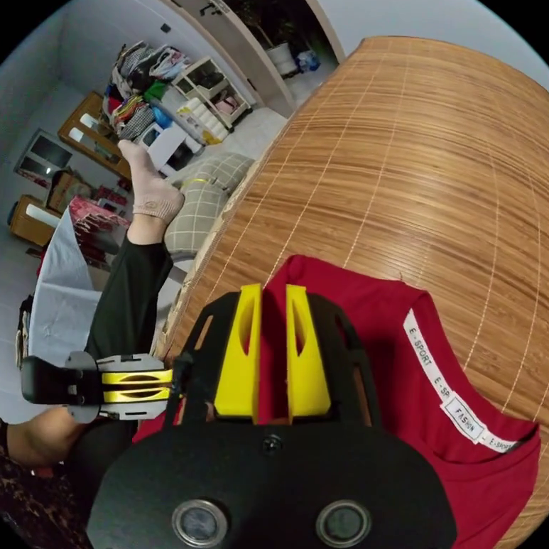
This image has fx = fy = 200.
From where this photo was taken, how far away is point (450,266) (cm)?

Roughly 11.9 cm.

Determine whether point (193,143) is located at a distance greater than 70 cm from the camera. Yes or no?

Yes.

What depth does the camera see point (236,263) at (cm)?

Roughly 21.7 cm.

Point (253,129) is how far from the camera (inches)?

Roughly 55.3 in.

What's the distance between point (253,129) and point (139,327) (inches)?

Roughly 67.0 in.

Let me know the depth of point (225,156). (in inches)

Roughly 18.5 in.

